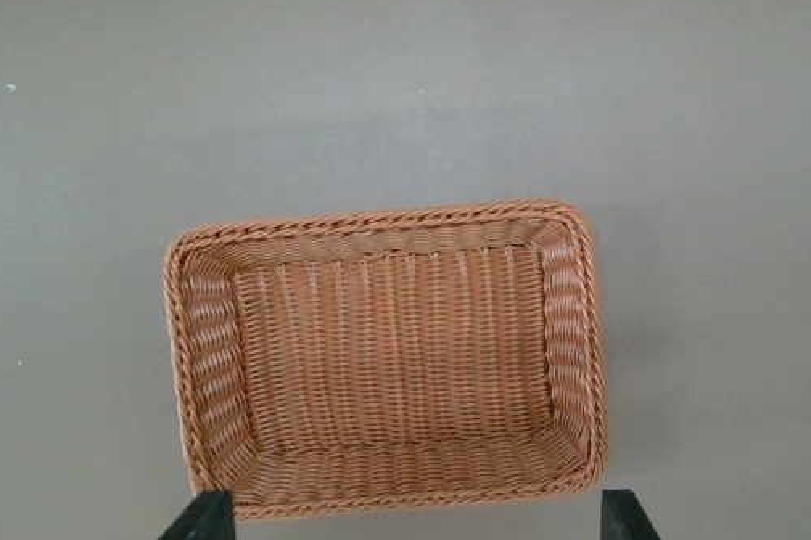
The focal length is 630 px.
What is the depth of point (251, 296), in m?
0.552
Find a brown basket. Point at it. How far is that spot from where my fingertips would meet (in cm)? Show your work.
Where the fingertips would meet: at (419, 504), depth ≈ 16.4 cm
Brown basket: at (383, 359), depth ≈ 55.7 cm
Forward = object depth - fingertip depth = 55.7 - 16.4 = 39.3 cm
Right of the fingertips ≈ -5.7 cm
Down from the fingertips ≈ 1.8 cm
Total distance = √(forward² + right² + down²) = √(39.3² + (-5.7)² + 1.8²) = 39.8 cm
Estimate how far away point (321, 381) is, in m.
0.558
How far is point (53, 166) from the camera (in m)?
0.544
